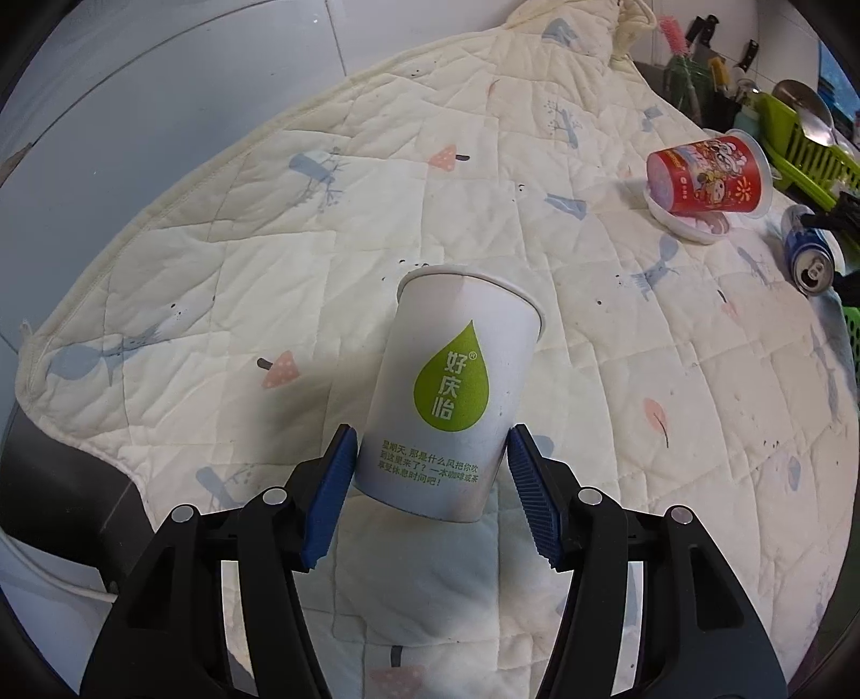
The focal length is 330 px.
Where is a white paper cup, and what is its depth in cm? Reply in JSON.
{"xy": [464, 336], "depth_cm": 10.1}
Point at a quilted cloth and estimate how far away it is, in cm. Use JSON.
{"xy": [685, 375], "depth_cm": 15.4}
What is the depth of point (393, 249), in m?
0.218
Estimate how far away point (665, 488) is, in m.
0.123
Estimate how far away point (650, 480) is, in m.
0.127
